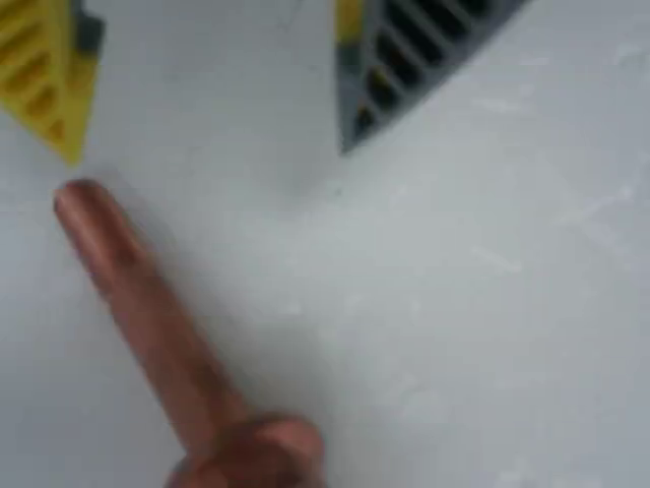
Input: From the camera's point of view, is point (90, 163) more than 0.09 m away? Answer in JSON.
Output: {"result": true}
